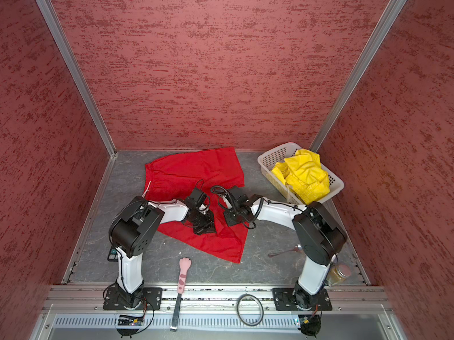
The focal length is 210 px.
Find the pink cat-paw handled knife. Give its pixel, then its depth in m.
(185, 263), 0.813 m
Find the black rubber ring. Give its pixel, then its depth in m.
(261, 307), 0.728 m
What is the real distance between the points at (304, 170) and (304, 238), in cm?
55.1
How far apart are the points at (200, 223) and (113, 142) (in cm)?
75.1
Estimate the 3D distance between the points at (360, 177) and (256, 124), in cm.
52.8
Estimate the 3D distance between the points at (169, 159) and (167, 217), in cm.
57.3
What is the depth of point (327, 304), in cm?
74.6
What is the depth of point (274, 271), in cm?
82.1
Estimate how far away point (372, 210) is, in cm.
83.4
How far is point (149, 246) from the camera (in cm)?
87.3
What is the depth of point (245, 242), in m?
0.89
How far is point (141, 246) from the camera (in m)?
0.51
